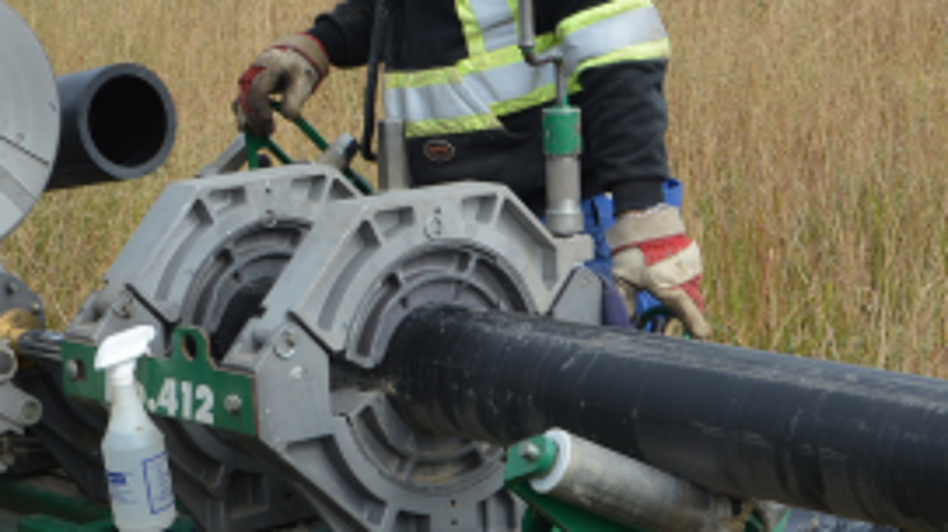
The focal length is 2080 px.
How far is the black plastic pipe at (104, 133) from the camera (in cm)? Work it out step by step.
Endpoints: (60, 124), (177, 124)
Real size: about 21.7 cm
Size in pixels = 177 - 60 = 117 px
Depth = focal length * real size / size in pixels = 2080 * 21.7 / 117 = 385.8 cm
